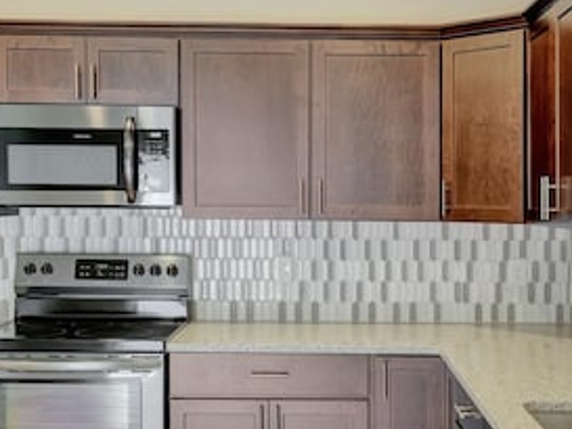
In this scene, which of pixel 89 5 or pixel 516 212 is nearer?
pixel 516 212

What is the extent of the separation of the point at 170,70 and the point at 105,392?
1.29 meters

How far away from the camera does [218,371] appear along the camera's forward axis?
3.29 m

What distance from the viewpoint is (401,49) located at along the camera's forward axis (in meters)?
3.52

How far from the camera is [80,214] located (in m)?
3.86

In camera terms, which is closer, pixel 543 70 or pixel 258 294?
pixel 543 70

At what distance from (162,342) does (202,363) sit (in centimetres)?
17

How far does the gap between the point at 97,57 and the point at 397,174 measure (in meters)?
1.30

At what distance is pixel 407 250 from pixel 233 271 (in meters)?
0.77

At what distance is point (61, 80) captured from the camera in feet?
11.6

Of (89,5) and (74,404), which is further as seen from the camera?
(89,5)

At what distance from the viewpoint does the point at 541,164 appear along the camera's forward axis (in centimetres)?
303

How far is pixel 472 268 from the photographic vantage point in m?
3.79

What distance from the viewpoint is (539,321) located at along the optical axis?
378 centimetres

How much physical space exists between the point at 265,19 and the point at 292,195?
0.84 metres

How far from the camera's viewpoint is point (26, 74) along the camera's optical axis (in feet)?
11.6

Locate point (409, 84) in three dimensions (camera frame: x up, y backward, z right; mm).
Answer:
(530, -3521, 506)

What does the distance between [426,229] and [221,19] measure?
1292mm

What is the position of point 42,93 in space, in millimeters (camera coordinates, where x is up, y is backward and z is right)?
(486, -3545, -968)

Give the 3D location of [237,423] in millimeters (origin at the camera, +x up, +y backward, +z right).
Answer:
(-789, -3287, -178)

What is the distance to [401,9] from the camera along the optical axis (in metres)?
3.85
